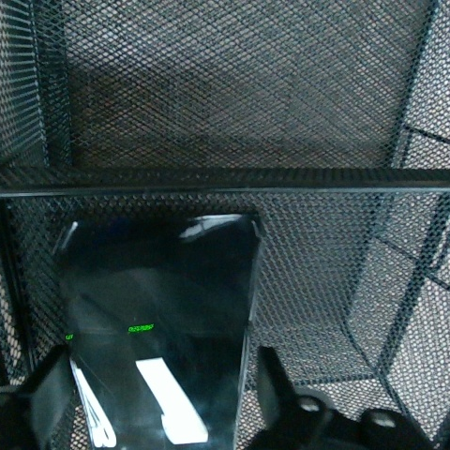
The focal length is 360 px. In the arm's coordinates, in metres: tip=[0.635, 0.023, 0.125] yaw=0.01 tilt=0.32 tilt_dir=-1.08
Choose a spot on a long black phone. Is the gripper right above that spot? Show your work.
Long black phone: pixel (155, 327)
Where the gripper would land: (166, 358)
Gap right in the image ≈ -0.004 m
Gap up in the image ≈ 0.020 m
Image right, in the arm's axes = (cos(yaw), sin(yaw)) = (cos(0.01), sin(0.01)) = (1.000, 0.010)
Image up, in the arm's axes = (-sin(yaw), cos(yaw)) = (-0.010, 1.000)
Move = gap right × image right + gap up × image up = -0.004 × (1.000, 0.010) + 0.020 × (-0.010, 1.000) = (-0.004, 0.020) m
Target = tip + move = (0.635, 0.023) + (-0.004, 0.020) = (0.631, 0.043) m
Length of the move = √((-0.004)² + 0.020²) = 0.02040 m
Lined up (within 0.02 m)? 0.02040 ≥ 0.02, so no
